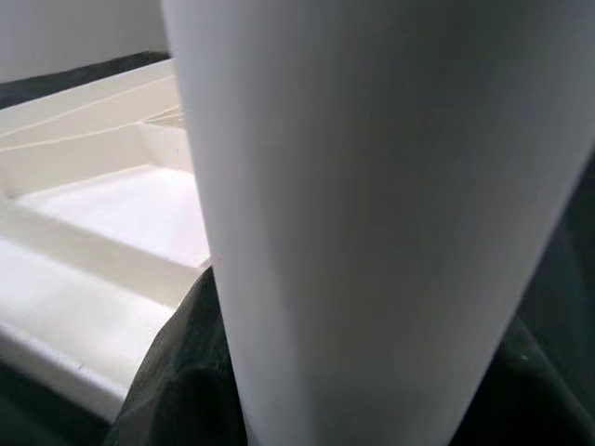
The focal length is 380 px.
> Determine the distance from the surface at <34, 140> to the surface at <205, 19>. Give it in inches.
~12 in
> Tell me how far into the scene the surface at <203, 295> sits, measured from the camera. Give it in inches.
Around 3 in.
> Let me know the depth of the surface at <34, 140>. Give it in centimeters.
It's about 28 cm away.
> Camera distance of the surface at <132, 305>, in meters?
Somewhere near 0.16 m.
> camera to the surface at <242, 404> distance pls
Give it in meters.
Roughly 0.06 m.
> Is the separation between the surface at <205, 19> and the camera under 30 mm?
No
